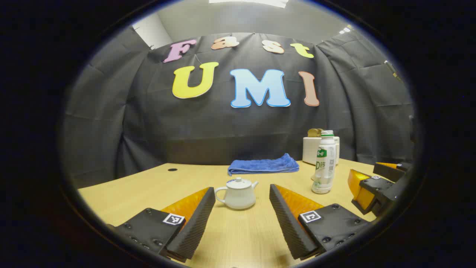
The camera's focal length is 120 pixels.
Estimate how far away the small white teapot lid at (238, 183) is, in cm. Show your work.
Physical size ≈ 5.9 cm
Opposite edges: (226, 183), (251, 183)
Size in the image = 251 - 226 = 25 px
Distance from the camera = focal length · physical size / size in the image = 120 · 5.9 / 25 = 28.3 cm
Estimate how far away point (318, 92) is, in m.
0.69
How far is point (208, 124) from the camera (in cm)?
68.1
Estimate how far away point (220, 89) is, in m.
0.69
